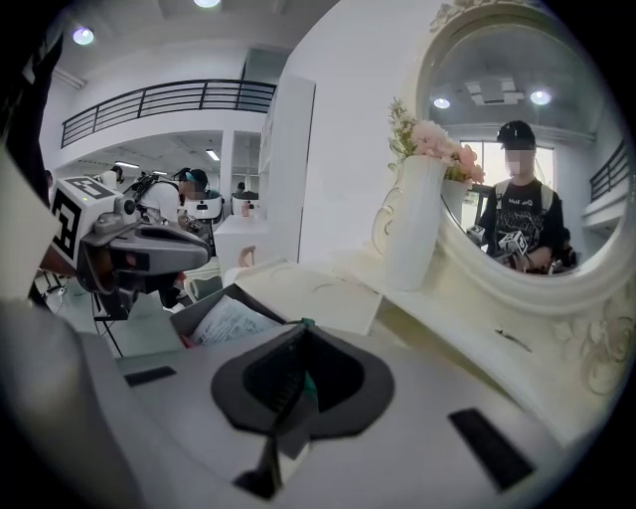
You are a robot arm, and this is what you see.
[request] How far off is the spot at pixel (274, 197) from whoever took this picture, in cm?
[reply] 92.2 cm
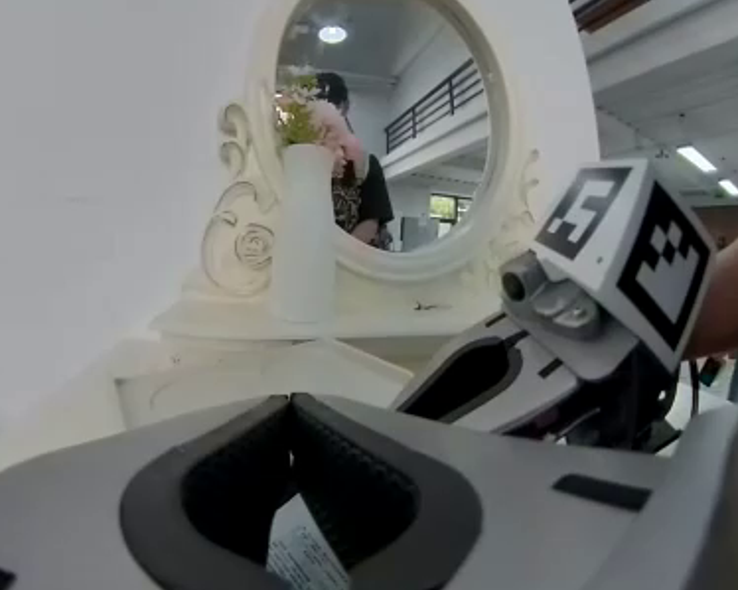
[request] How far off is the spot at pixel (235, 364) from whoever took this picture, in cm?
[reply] 26.7 cm
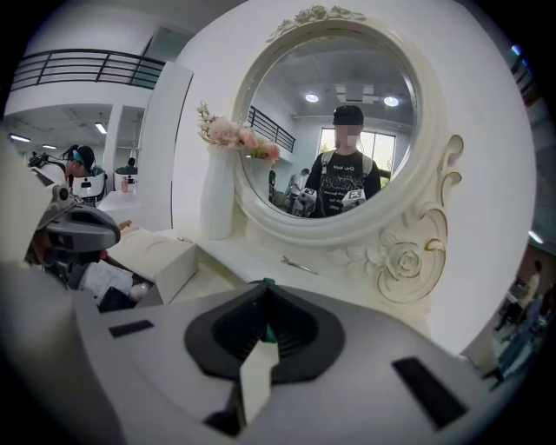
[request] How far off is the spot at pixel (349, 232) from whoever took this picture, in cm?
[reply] 20.5 cm
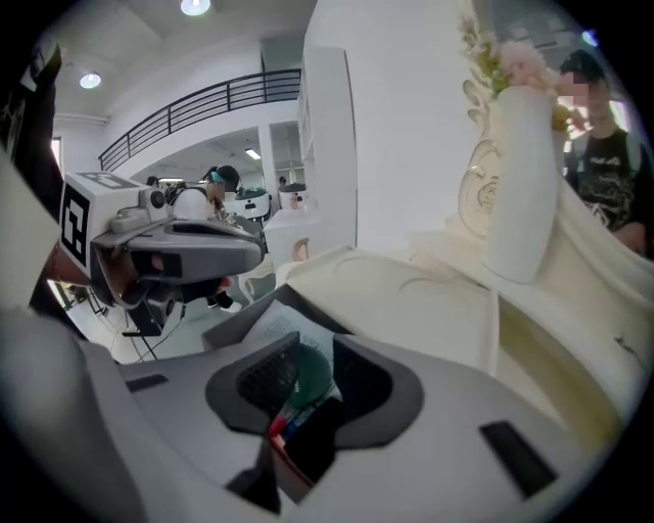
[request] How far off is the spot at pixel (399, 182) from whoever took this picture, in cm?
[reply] 47.9 cm
